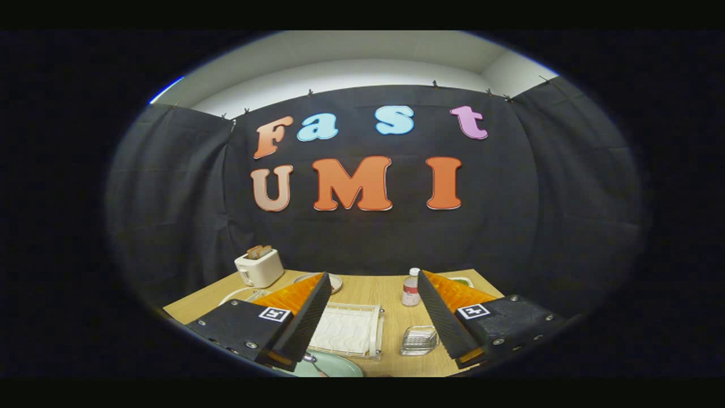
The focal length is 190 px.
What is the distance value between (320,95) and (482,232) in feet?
3.62

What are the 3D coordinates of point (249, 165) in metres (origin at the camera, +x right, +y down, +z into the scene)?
(-0.667, -0.296, 0.870)

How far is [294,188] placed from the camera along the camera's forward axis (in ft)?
2.73

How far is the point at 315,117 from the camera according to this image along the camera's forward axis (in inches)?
30.38

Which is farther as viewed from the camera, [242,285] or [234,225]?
[234,225]

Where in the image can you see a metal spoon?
(313,360)

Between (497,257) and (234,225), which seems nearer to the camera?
(497,257)

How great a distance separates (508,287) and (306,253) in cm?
111.0

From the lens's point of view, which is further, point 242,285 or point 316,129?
point 316,129

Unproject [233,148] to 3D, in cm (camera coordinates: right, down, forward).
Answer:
(-81.6, -44.0, 84.8)

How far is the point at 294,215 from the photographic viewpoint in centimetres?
85.3

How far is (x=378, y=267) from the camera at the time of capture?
807 millimetres

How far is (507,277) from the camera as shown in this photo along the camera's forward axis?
28.27 inches

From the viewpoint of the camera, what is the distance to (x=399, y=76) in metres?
0.70

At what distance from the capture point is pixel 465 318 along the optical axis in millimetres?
62

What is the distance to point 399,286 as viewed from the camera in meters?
0.66

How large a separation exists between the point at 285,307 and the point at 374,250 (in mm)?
734

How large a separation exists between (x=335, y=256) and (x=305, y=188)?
0.39 m
